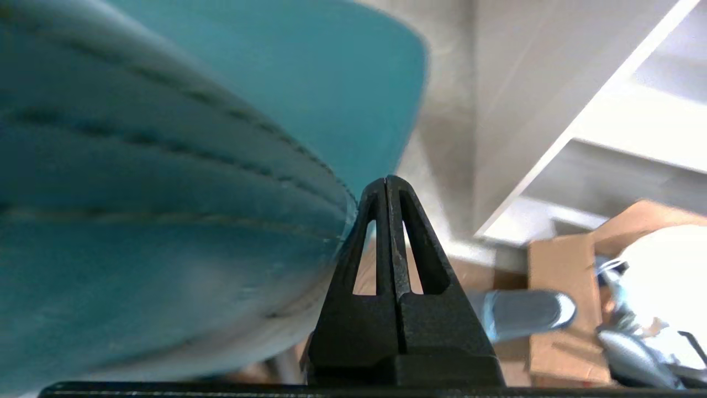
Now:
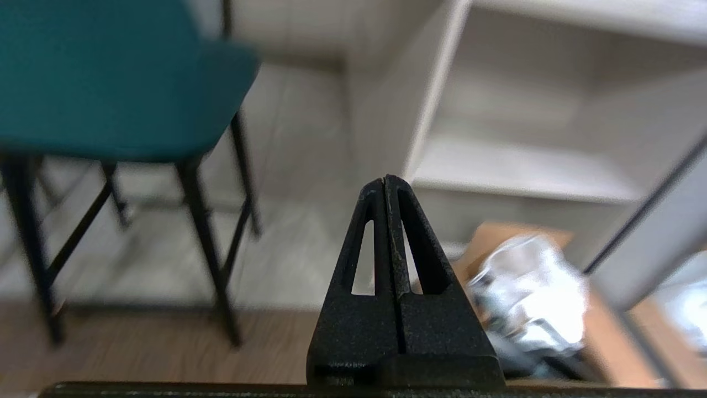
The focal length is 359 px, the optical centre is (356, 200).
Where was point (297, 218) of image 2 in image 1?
[432, 158]
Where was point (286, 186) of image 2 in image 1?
[426, 118]
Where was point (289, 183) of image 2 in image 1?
[430, 116]
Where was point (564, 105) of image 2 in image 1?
out of view
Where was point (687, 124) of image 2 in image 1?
out of view
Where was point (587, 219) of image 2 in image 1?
out of view
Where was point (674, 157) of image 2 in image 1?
out of view
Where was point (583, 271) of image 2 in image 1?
out of view
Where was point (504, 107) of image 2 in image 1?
out of view
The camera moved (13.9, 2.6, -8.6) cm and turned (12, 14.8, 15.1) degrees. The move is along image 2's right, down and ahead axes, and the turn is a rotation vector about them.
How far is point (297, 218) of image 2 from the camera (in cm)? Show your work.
In image 1: (432, 158)
Lens distortion: small
With the camera's turn undone = (432, 158) rotated by (-12, -14.8, -15.1) degrees = (335, 227)
Disparity in x = 335 - 297 = 38 px
Pixels from centre = 335 - 356 = -21 px
Depth = (focal length * move right - pixels from centre * move ahead) / disparity = (359 * 13.9 - (-21) * (-8.6)) / 38 = (4990.1 - 180.6) / 38 = 4809.5 / 38 = 126.6 cm
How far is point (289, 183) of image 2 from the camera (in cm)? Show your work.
In image 1: (430, 116)
Lens distortion: small
With the camera's turn undone = (430, 116) rotated by (-12, -14.8, -15.1) degrees = (323, 189)
Disparity in x = 323 - 289 = 34 px
Pixels from centre = 323 - 356 = -33 px
Depth = (focal length * move right - pixels from centre * move ahead) / disparity = (359 * 13.9 - (-33) * (-8.6)) / 34 = (4990.1 - 283.8) / 34 = 4706.3 / 34 = 138.4 cm
